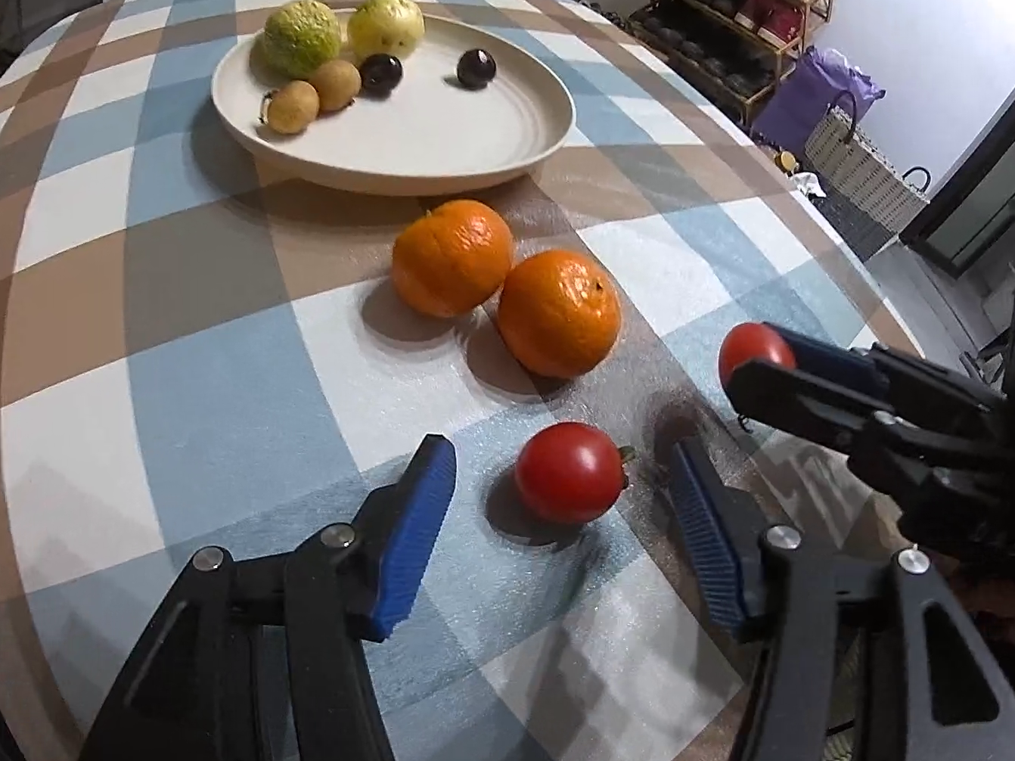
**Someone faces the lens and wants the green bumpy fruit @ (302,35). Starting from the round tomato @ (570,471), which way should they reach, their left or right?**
Right

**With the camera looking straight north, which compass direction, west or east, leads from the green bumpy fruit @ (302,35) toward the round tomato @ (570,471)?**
East

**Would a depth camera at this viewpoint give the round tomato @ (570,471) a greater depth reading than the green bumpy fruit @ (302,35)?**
No

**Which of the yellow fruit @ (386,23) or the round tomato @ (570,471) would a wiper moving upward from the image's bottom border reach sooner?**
The round tomato

